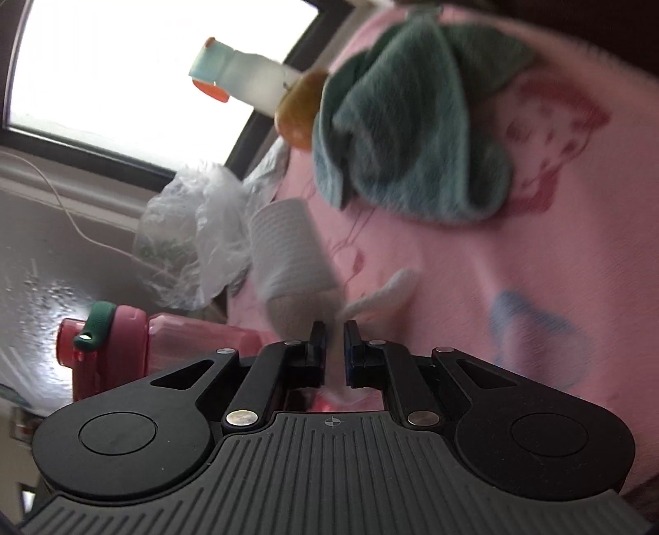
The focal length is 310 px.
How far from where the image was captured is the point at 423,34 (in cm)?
14.1

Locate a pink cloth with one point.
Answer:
[515, 268]

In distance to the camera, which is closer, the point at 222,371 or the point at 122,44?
the point at 222,371

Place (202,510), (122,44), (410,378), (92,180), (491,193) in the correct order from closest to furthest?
(202,510)
(410,378)
(491,193)
(122,44)
(92,180)

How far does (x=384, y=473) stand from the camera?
0.043 m

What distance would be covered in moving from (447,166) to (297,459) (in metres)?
0.144

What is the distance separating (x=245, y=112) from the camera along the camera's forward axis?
520mm

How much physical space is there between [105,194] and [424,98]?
0.610 m

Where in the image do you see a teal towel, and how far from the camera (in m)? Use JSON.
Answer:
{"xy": [412, 136], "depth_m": 0.158}

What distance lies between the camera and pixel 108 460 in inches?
1.46

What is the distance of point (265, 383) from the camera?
7.1 centimetres

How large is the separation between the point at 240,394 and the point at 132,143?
0.653m

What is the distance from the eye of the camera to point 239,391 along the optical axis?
0.068 m

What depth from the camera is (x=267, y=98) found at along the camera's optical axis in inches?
12.08

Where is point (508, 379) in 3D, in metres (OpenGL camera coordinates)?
(0.045, -0.030, -0.068)

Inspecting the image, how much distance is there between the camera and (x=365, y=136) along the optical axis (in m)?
0.168

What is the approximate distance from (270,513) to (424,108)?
0.179m

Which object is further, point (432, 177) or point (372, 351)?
point (432, 177)

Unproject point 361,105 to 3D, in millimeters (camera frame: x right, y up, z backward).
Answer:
(14, 91, -158)
